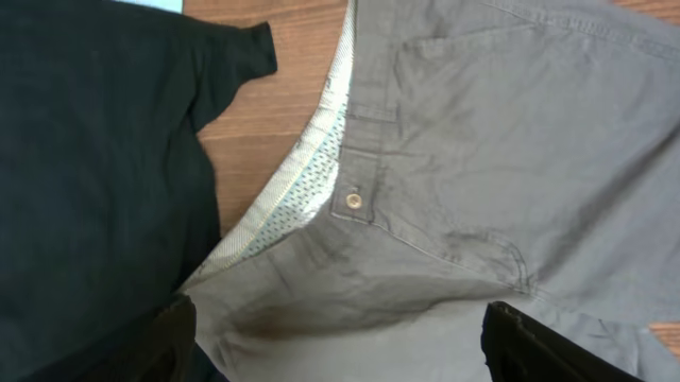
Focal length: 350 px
Query: To reach the grey cloth at column 511, row 154 from the image centre, should the gripper move away from or towards the image's right edge?
Result: towards
Query: Which way should the camera pan to bring the grey cloth at column 511, row 154 to the middle of the frame: left or right?
Result: right
